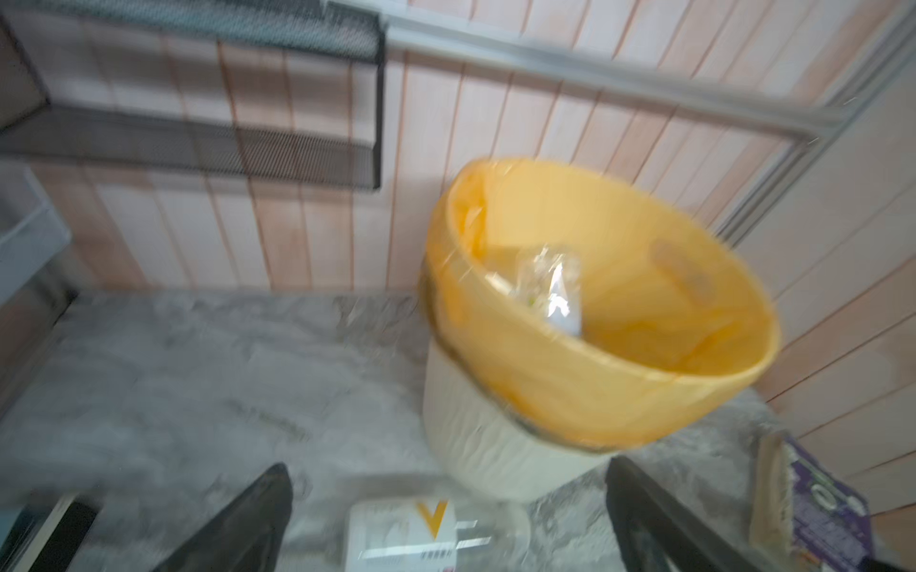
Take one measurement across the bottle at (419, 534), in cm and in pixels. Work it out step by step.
Physical span ≈ 18.5 cm
Edge pixels: (345, 534), (530, 534)
Span in pixels = 530 − 345 = 185 px
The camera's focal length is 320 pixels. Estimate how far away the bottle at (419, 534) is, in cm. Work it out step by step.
Distance = focal length × physical span ÷ span in pixels = 320 × 18.5 ÷ 185 = 32.0 cm
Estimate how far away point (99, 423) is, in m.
0.369
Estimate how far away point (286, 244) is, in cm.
52.6
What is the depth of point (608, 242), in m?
0.382
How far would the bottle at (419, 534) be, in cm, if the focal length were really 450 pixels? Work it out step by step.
Distance = focal length × physical span ÷ span in pixels = 450 × 18.5 ÷ 185 = 45.0 cm
